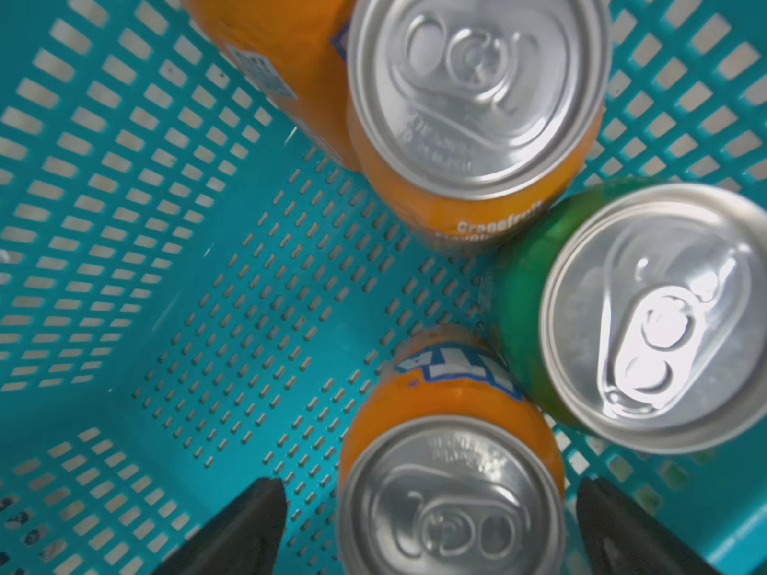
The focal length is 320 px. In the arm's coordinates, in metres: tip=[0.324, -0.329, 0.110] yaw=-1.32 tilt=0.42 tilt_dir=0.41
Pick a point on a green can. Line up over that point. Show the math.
Green can: pixel (671, 319)
Spot straight below the gripper: (421, 486)
Gap right in the picture ≈ 0.055 m
Gap up in the picture ≈ 0.049 m
Picture right, in the arm's axes = (cos(yaw), sin(yaw)) = (cos(-1.32), sin(-1.32)) = (0.248, -0.969)
Picture up, in the arm's axes = (-sin(yaw), cos(yaw)) = (0.969, 0.248)
Move = gap right × picture right + gap up × picture up = 0.055 × (0.248, -0.969) + 0.049 × (0.969, 0.248) = (0.061, -0.041) m
Target = tip + move = (0.324, -0.329) + (0.061, -0.041) = (0.385, -0.370) m
Distance to move = √(0.061² + (-0.041)²) = 0.073 m
Lined up already (within 0.02 m)? 0.073 ≥ 0.02, so no
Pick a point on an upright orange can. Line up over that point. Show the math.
Upright orange can: pixel (452, 502)
Spot straight below the gripper: (421, 486)
Gap right in the picture ≈ 0.009 m
Gap up in the picture ≈ 0.010 m (measured in the arm's xy plane; from this camera angle, the point appears below the landing spot)
Picture right, in the arm's axes = (cos(yaw), sin(yaw)) = (cos(-1.32), sin(-1.32)) = (0.248, -0.969)
Picture up, in the arm's axes = (-sin(yaw), cos(yaw)) = (0.969, 0.248)
Move = gap right × picture right + gap up × picture up = 0.009 × (0.248, -0.969) + 0.010 × (0.969, 0.248) = (0.012, -0.006) m
Target = tip + move = (0.324, -0.329) + (0.012, -0.006) = (0.336, -0.335) m
Distance to move = √(0.012² + (-0.006)²) = 0.013 m
Lined up already (within 0.02 m)? 0.013 < 0.02, so yes
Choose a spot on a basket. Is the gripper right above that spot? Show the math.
Basket: pixel (75, 199)
Spot straight below the gripper: (421, 486)
Gap right in the picture ≈ -0.142 m
Gap up in the picture ≈ 0.090 m
Picture right, in the arm's axes = (cos(yaw), sin(yaw)) = (cos(-1.32), sin(-1.32)) = (0.248, -0.969)
Picture up, in the arm's axes = (-sin(yaw), cos(yaw)) = (0.969, 0.248)
Move = gap right × picture right + gap up × picture up = -0.142 × (0.248, -0.969) + 0.090 × (0.969, 0.248) = (0.052, 0.160) m
Target = tip + move = (0.324, -0.329) + (0.052, 0.160) = (0.376, -0.169) m
Distance to move = √(0.052² + 0.160²) = 0.168 m
Lined up (within 0.02 m)? 0.168 ≥ 0.02, so no
